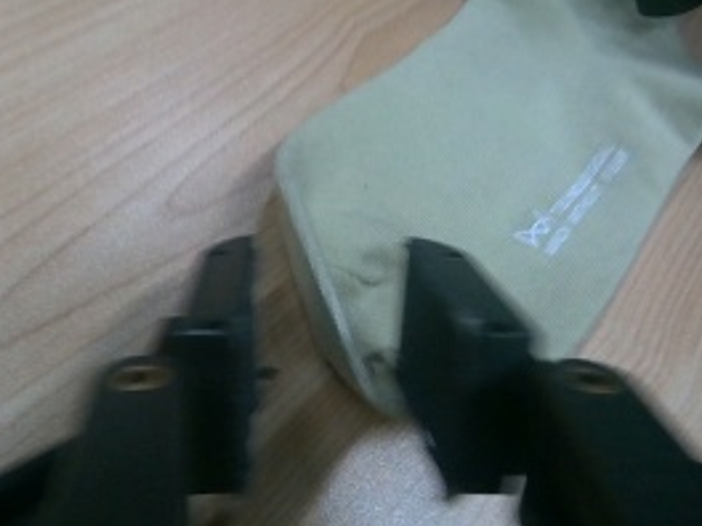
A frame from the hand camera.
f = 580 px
What is the depth value of pixel (490,216)? Measure in cm.
~14.4 centimeters
How far does pixel (394,418) lie from the point of view of this shot? Measure in cm.
~11.3 centimeters
Pixel (559,142) vs pixel (75,115): is the first one nearer the camera?
no
Pixel (94,147) — depth? Measure in cm.
~11.6 centimeters
From where this photo was taken, how far away is pixel (105,152)? Measure in cm.
~11.6 centimeters
What's the camera's distance to pixel (75,320)? Measure in cm.
~9.9 centimeters
